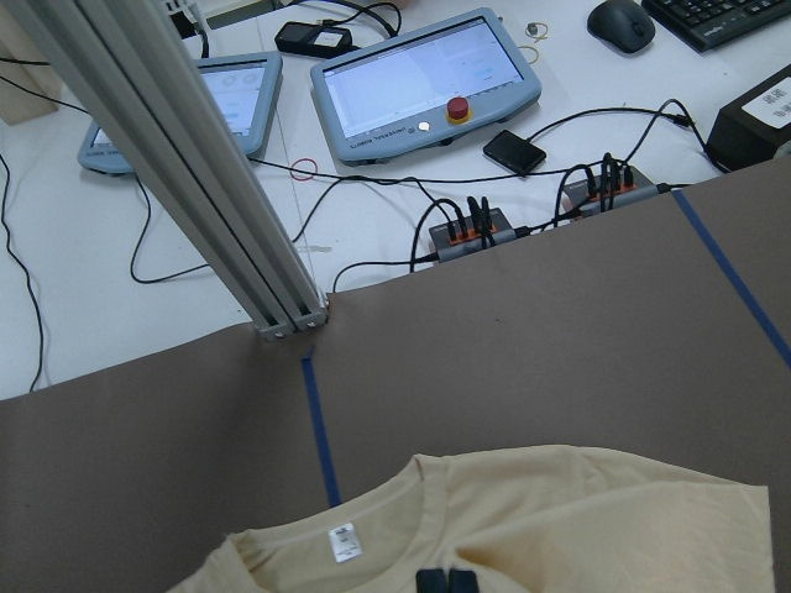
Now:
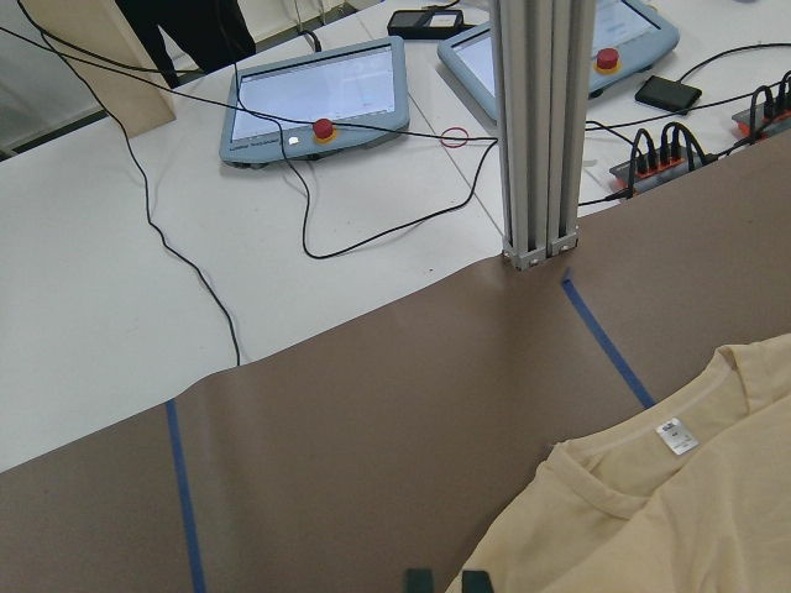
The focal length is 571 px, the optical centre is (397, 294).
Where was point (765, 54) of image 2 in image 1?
[624, 120]
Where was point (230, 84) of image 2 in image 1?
hidden
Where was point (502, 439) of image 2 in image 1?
[192, 517]
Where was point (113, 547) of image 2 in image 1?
out of view
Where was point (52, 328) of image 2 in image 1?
out of view
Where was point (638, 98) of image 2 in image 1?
[486, 151]
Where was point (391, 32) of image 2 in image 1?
[277, 45]
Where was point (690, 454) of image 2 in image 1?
[350, 562]
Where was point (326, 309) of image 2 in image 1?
[132, 338]
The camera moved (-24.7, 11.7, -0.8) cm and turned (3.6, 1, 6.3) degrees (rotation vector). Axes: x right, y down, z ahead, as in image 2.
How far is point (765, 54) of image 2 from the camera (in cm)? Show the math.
Same point in image 1: (624, 120)
Lens distortion: small
With the camera's turn undone = (624, 120) rotated by (-3.6, -1, -6.3) degrees = (591, 137)
Shift in x = 591 - 765 = -174 px
Pixels from centre = 591 - 397 = 194 px
Depth = (focal length · move right - pixels from centre · move ahead) / shift = (571 · (-24.7) - 194 · (-0.8)) / (-174) = (-14103.7 - (-155.2)) / (-174) = -13948.5 / (-174) = 80.2 cm
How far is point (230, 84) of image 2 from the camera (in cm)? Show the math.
Same point in image 1: hidden, so can't triangulate
Depth by eye ≈ 100.9 cm
